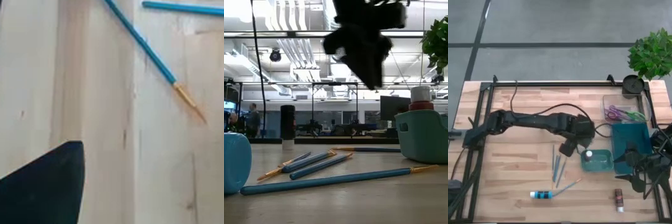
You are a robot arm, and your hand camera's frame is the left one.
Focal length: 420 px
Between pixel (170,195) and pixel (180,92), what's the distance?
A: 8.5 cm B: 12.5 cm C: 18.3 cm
A
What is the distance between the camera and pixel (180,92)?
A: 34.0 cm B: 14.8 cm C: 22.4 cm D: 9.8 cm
A
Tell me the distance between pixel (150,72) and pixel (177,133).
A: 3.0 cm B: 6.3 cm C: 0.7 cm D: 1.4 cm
B
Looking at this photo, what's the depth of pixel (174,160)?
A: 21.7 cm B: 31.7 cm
B
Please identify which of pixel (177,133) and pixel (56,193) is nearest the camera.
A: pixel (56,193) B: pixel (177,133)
A
